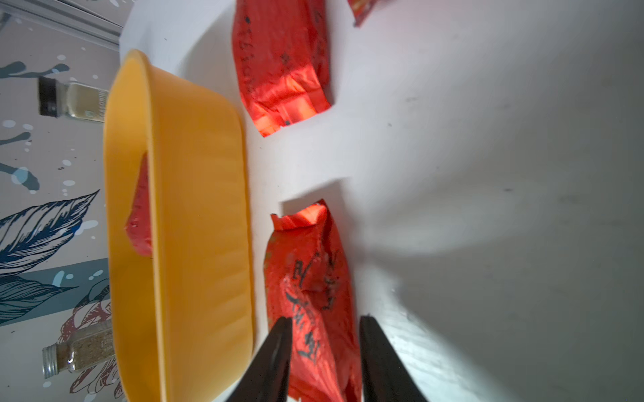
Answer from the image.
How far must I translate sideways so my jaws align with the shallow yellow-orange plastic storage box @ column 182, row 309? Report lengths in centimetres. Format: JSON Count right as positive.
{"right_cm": -7.9}
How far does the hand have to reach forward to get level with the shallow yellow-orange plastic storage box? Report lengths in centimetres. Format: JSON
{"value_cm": 2.4}
